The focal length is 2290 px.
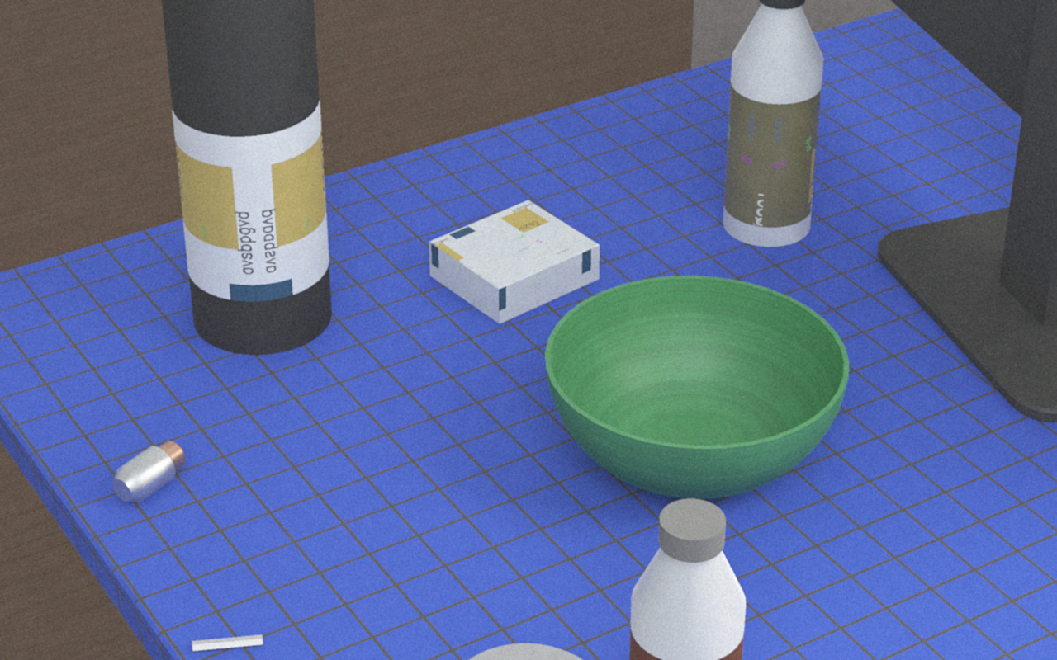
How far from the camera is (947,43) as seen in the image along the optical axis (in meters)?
1.534

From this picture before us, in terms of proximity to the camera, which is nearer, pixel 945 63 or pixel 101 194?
pixel 945 63

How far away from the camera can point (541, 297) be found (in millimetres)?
1466

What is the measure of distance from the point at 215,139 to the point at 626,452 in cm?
31.1

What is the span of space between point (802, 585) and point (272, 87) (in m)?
0.415

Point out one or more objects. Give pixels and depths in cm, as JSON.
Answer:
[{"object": "plug", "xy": [148, 472], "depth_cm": 129.4}]

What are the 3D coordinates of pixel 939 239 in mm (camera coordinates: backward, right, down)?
(-1518, 272, -60)

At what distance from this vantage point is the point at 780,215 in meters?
1.516

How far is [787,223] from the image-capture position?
4.991 feet

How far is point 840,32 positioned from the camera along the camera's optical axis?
1.791 metres

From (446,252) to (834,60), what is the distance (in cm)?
42.9

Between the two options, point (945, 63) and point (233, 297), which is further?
point (945, 63)

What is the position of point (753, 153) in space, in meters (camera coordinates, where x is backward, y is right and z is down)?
(-1.494, 0.147, -0.115)

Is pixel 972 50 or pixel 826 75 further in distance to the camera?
pixel 826 75

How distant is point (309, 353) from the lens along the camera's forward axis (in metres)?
1.426

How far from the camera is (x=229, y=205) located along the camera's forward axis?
1.365 m

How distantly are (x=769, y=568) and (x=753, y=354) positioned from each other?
0.164 metres

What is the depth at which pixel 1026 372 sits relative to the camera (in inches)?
54.78
